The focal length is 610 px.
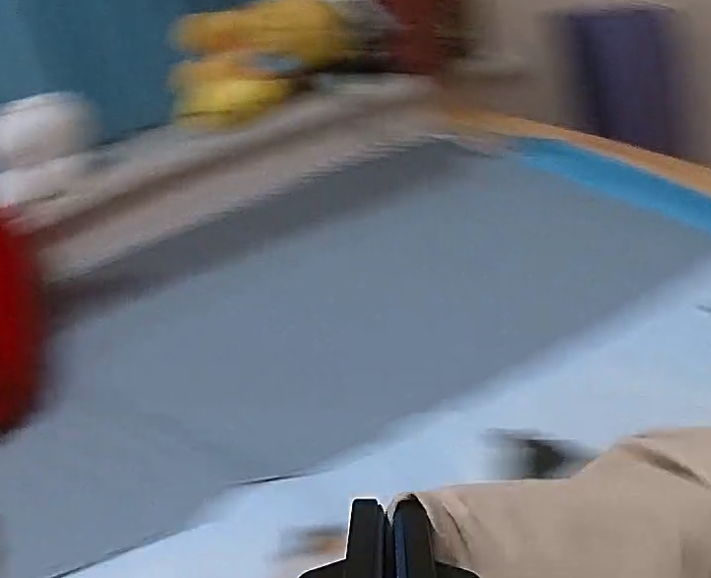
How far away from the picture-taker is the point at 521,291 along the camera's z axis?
1.952ft

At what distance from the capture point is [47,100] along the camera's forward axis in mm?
1046

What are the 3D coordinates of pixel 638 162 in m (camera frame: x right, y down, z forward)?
(0.362, -0.171, 0.717)

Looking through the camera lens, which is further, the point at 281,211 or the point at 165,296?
the point at 281,211

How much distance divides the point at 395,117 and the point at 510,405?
0.82 m

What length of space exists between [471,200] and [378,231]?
0.14 meters

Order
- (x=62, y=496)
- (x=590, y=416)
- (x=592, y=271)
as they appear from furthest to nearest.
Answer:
(x=592, y=271) → (x=62, y=496) → (x=590, y=416)

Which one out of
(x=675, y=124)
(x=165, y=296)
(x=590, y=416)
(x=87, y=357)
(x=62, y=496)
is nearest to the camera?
(x=590, y=416)

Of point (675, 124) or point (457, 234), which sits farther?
point (675, 124)

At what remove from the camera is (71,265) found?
41.31 inches

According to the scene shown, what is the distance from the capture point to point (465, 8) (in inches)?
42.79

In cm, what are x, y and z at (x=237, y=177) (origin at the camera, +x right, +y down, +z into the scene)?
(-21.8, -20.8, 110.3)

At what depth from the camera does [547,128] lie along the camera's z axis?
948 mm

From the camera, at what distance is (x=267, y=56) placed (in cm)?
112.3

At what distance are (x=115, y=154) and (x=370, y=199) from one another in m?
0.69

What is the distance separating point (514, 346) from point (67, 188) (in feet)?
2.90

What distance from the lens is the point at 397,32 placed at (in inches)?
45.83

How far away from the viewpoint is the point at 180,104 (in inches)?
63.64

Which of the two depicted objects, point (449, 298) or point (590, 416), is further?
point (449, 298)

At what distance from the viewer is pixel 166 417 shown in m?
0.56

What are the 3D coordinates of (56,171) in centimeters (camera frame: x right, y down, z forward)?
(-55.8, -23.0, 103.2)

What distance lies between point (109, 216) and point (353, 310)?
622 mm

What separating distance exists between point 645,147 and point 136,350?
89.7 cm
